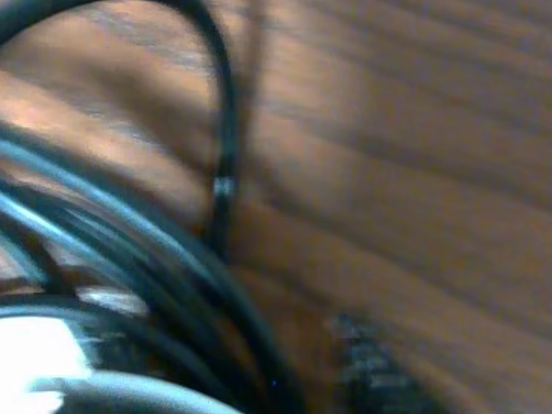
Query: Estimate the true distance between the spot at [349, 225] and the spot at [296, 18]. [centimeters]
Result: 4.6 centimeters
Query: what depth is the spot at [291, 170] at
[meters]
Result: 0.106 meters
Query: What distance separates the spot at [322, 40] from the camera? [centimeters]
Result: 10.7 centimeters
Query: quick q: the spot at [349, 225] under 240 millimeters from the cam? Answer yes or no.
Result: Yes
